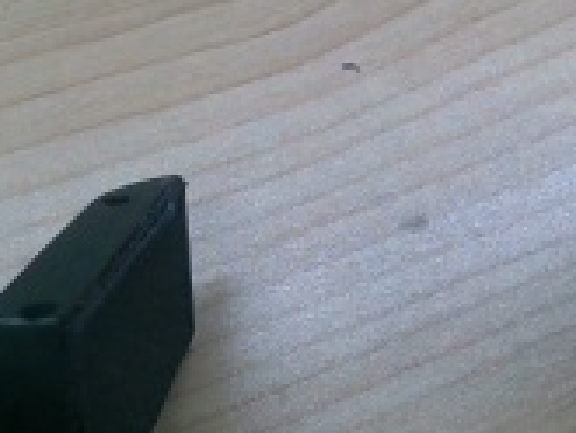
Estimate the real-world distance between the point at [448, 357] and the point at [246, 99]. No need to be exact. about 5 cm
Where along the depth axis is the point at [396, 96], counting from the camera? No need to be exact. about 13 cm
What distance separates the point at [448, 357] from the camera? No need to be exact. about 11 cm
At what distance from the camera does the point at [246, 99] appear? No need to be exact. about 13 cm
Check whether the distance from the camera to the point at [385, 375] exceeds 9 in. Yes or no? no
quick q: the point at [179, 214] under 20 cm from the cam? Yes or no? yes
